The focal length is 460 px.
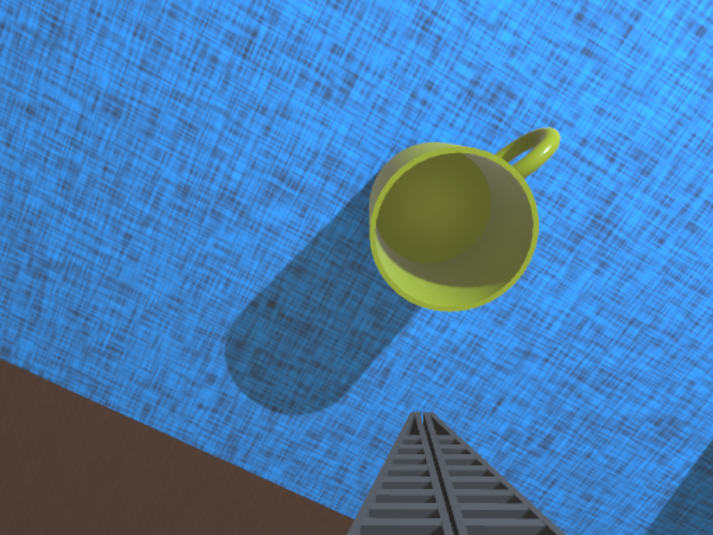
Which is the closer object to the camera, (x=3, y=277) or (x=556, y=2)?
(x=556, y=2)

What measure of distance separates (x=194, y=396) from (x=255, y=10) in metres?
0.296

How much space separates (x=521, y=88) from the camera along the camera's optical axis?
31.1cm

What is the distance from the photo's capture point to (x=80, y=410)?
54.21 inches

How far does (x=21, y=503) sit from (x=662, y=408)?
1.841 m

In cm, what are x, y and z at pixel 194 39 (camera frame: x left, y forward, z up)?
(10.8, 30.7, 15.2)

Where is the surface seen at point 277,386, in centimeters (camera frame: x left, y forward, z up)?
(6.5, 38.1, -9.8)

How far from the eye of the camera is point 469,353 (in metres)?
0.368

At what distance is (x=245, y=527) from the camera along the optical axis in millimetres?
1488

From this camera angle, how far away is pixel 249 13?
30.2 centimetres

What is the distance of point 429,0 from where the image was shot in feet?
0.976

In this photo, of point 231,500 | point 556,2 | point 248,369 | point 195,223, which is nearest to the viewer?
point 556,2

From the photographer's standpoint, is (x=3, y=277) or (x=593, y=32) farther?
(x=3, y=277)

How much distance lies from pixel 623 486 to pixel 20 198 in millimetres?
541

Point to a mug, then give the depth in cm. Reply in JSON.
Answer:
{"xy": [457, 220], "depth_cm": 33.4}

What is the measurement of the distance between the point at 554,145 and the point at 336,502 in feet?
1.130

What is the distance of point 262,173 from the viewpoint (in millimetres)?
332

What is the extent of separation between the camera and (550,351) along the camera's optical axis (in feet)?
1.201
